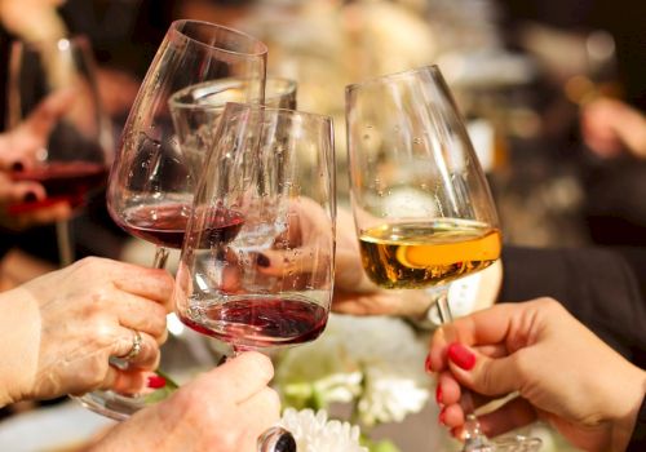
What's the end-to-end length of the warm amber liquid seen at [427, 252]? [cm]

Around 8.1 cm.

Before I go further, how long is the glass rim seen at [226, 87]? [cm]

Around 7.8 cm.

